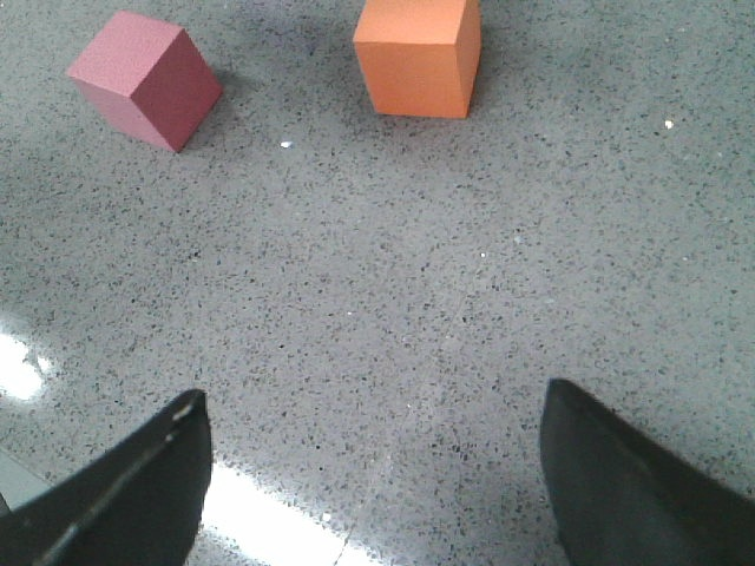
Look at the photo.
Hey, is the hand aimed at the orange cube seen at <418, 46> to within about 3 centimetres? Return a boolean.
False
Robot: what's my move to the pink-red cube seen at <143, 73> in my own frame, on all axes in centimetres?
Left by 14.7 centimetres, then up by 5.7 centimetres, then forward by 28.0 centimetres
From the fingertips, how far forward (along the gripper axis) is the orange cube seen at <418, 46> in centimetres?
24.8 centimetres
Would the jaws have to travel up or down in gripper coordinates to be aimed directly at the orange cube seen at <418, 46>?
Up
